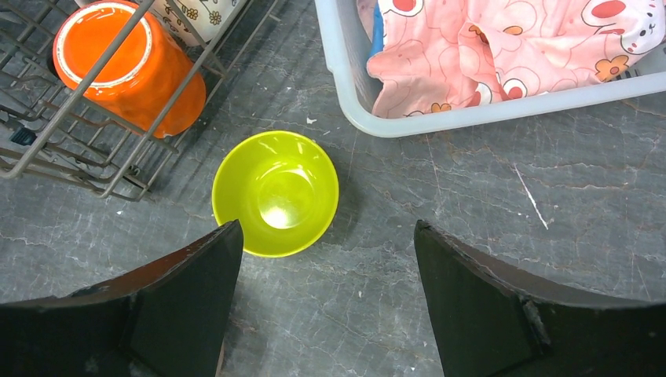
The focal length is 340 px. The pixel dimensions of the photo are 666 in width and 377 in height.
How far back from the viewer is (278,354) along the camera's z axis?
318 millimetres

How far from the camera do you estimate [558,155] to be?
0.330 meters

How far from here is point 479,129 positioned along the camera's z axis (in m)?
0.344

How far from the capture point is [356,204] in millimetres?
340

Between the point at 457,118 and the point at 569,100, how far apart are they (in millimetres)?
78

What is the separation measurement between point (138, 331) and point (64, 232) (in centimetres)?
38.8

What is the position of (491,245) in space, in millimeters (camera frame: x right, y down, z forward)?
(151, 53, 319)

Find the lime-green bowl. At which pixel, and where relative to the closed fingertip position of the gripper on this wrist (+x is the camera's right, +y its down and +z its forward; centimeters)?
[275, 192], offset (-5.5, -1.3, 19.2)

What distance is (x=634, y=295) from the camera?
0.979ft

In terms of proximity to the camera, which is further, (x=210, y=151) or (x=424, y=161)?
(x=210, y=151)

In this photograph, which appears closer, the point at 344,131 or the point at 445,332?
the point at 445,332

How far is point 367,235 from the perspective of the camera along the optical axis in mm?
333

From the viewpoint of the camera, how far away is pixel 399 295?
12.52 inches

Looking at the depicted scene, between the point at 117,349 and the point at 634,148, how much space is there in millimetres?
429

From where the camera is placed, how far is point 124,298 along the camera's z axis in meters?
0.067

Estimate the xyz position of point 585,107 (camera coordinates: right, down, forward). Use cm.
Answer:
(25.5, -8.2, 33.8)

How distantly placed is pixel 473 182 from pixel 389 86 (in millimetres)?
131

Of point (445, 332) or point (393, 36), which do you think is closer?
point (445, 332)
